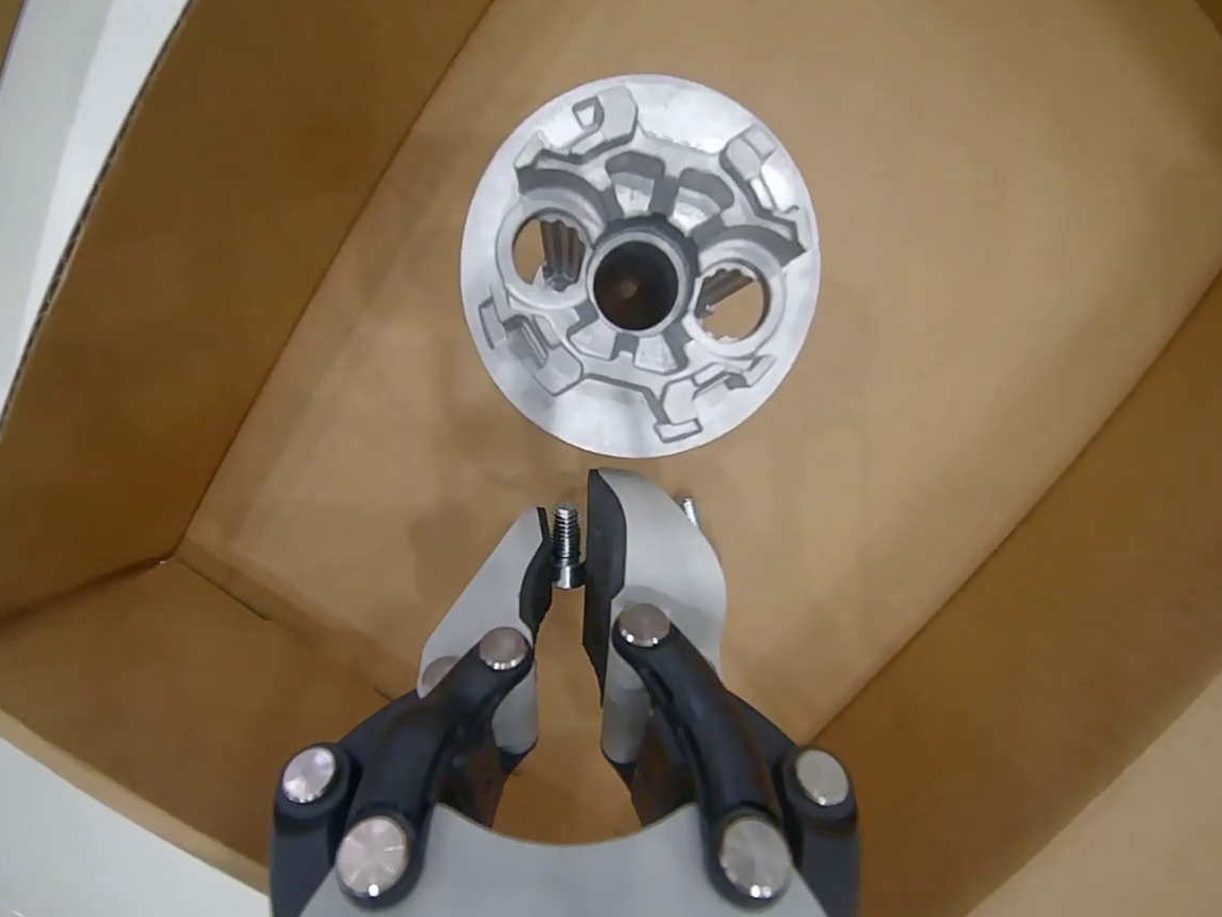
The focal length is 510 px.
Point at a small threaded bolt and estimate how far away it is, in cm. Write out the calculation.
Location: (567, 543)
Edge pixels: (563, 502), (568, 590)
Size in pixels = sqrt((568 - 563)**2 + (590 - 502)**2) = 88 px
Physical size ~ 2.1 cm
Distance from the camera = focal length * physical size / size in pixels = 510 * 2.1 / 88 = 12.2 cm
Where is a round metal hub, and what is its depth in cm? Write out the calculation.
Location: (640, 264)
Edge pixels: (640, 76), (640, 456)
Size in pixels = 456 - 76 = 380 px
Physical size ~ 6.1 cm
Distance from the camera = focal length * physical size / size in pixels = 510 * 6.1 / 380 = 8.2 cm
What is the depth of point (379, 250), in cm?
13.3
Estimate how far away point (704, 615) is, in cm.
9.3
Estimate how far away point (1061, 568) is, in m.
0.135
